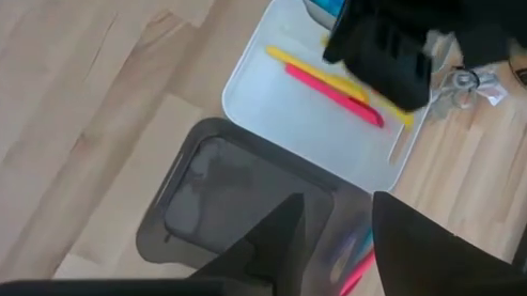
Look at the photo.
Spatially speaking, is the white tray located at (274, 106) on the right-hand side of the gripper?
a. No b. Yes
a.
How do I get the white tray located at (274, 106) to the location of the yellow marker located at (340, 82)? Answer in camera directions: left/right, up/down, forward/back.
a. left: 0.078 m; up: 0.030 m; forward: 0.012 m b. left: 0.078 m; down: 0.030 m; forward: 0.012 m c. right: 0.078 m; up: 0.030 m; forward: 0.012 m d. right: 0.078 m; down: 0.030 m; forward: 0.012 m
c.
